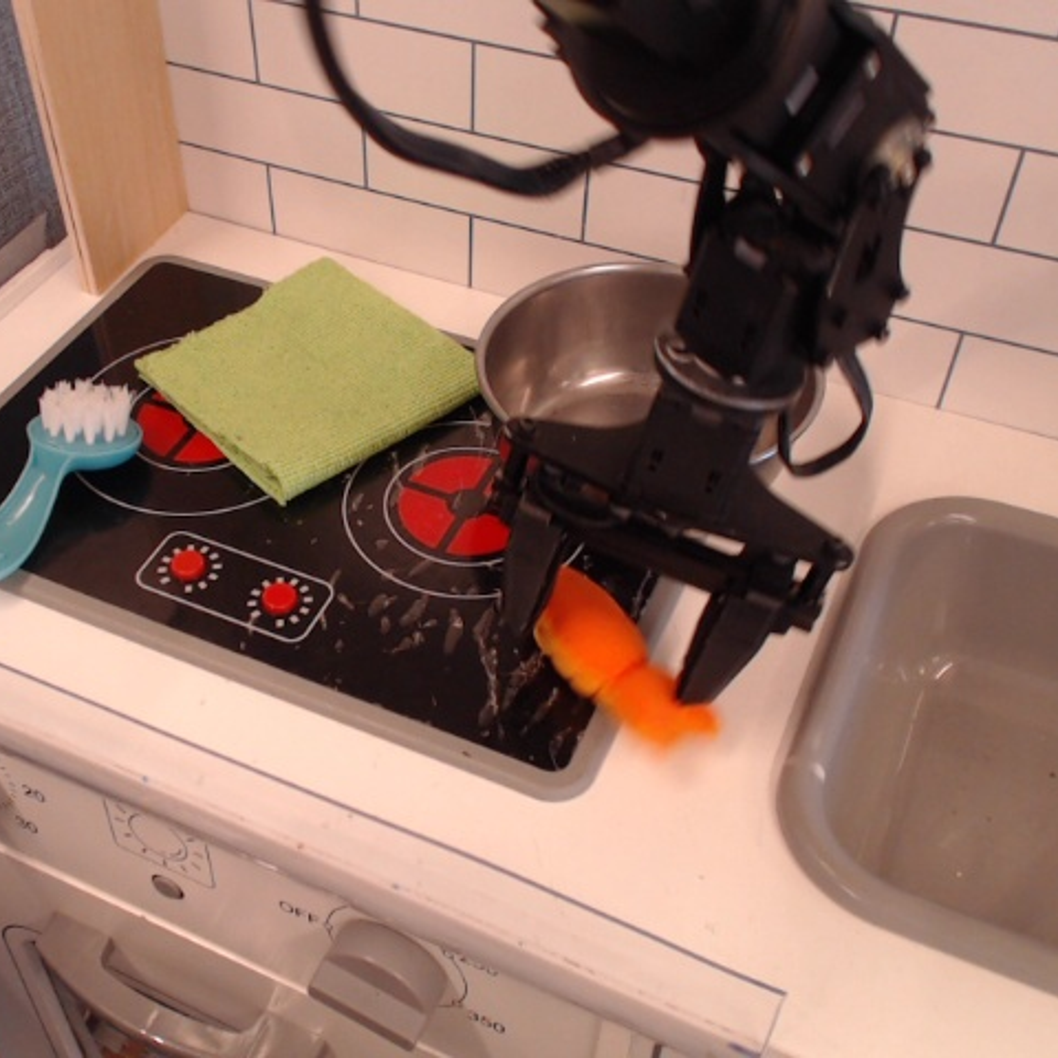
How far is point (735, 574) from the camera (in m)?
0.383
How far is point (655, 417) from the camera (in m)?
0.354
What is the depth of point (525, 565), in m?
0.395
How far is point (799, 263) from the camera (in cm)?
32.0
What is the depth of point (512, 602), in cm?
40.6
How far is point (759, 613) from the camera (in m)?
0.374
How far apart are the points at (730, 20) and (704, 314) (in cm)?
11.4
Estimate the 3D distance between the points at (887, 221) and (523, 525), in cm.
13.1
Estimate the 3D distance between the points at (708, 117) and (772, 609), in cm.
17.1
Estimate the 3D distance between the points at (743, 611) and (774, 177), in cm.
14.2
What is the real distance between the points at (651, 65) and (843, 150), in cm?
6.6
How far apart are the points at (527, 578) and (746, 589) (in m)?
0.063
